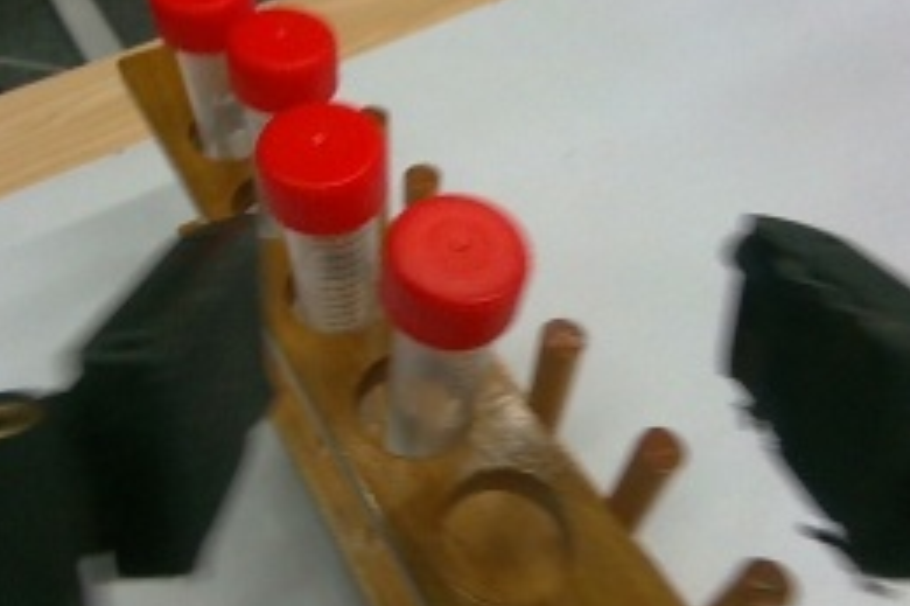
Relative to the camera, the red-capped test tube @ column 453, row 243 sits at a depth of 10.4 centimeters.
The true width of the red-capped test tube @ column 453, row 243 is 1.6 centimeters.
